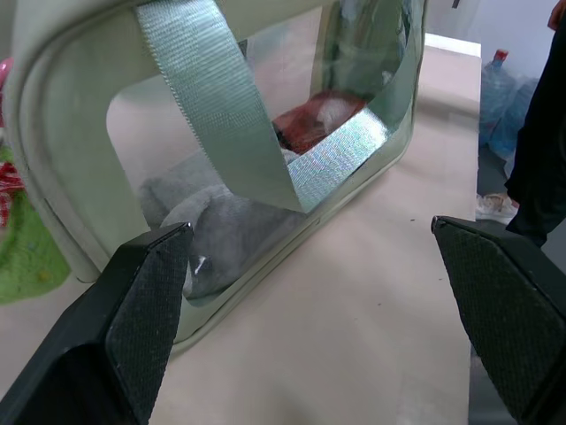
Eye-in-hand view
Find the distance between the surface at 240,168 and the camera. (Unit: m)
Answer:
I'd estimate 0.120 m.
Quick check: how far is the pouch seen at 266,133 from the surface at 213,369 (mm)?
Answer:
I get 110 mm.
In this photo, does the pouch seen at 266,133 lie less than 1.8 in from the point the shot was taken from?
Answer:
no
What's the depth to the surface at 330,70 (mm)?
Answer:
Estimated at 289 mm.
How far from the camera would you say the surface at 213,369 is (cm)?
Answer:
Around 15.8 cm.
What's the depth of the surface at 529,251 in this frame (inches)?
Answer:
I'd estimate 2.8 in.
